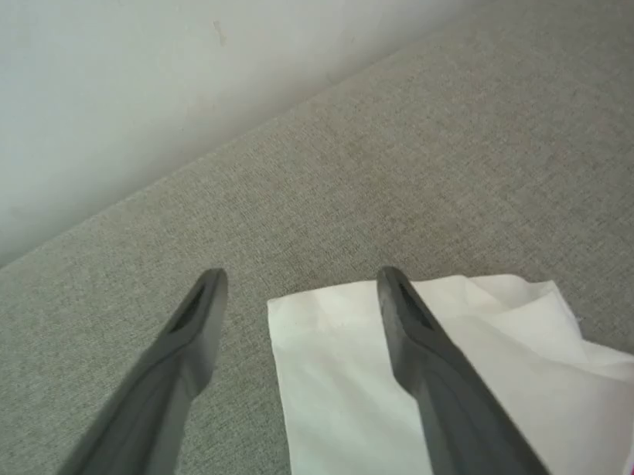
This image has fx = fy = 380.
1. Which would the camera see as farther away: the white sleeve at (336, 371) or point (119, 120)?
point (119, 120)
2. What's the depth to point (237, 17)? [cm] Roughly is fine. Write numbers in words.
twenty-seven centimetres
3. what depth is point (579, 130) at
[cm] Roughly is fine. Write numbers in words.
twenty-one centimetres
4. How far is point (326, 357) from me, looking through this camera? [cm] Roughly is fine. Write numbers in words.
seventeen centimetres
